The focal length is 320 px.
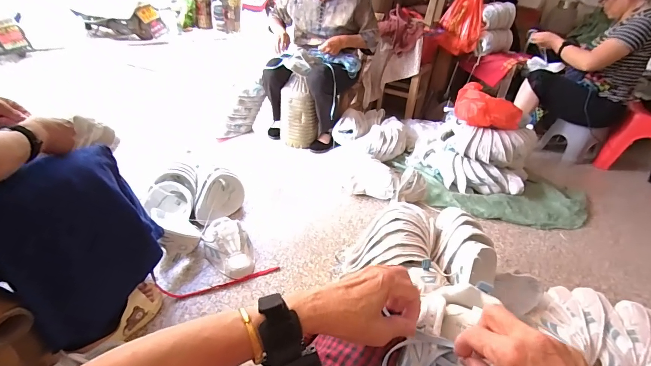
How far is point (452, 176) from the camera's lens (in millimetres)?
1446

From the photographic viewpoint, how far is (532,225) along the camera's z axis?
1287 mm

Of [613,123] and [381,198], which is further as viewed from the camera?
[613,123]

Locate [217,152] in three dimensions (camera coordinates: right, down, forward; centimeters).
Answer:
(-52.3, -14.6, 157.3)

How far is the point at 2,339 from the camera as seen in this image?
0.523m

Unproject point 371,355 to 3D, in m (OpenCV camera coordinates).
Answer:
(0.052, 0.198, 0.373)

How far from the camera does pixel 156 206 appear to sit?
1.149 m

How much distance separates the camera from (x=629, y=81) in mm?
1537

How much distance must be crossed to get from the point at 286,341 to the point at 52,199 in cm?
59.1

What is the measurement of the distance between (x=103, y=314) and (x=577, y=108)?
2.100m

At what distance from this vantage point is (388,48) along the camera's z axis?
1759 millimetres

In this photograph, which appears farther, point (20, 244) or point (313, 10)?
point (313, 10)

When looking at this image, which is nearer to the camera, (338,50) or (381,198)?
(381,198)

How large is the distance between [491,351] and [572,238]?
4.256ft

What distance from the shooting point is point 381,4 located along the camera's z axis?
74.85 inches

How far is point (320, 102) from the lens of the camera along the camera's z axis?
1.550m

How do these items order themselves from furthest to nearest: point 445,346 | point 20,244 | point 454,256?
point 454,256 → point 20,244 → point 445,346

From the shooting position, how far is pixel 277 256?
1080mm

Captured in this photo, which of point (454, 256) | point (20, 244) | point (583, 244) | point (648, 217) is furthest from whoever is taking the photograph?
point (648, 217)

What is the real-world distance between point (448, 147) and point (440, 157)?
7.9 centimetres

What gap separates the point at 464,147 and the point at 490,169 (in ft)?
0.510

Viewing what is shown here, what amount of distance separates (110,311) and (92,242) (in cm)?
17.5

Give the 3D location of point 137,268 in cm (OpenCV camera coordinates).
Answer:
(-44.4, 20.0, 76.4)
